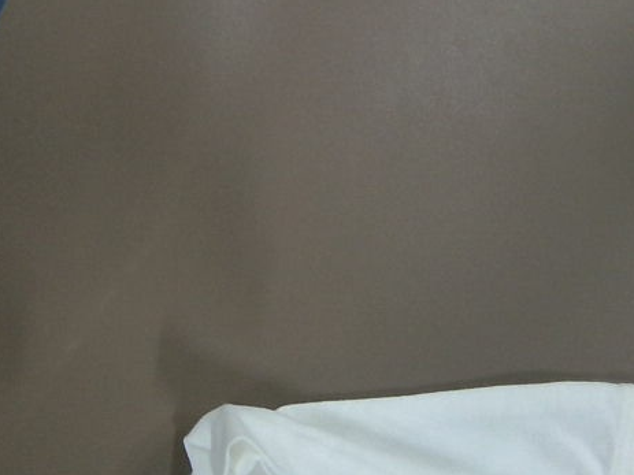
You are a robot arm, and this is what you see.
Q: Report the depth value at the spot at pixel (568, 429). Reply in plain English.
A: Maybe 26.7cm.
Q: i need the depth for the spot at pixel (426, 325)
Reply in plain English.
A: 25.6cm.
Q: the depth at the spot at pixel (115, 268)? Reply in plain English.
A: Close to 22.0cm.
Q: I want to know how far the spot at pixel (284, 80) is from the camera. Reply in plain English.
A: 25.1cm, roughly.
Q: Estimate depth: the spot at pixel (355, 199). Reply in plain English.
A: Looks like 25.3cm.
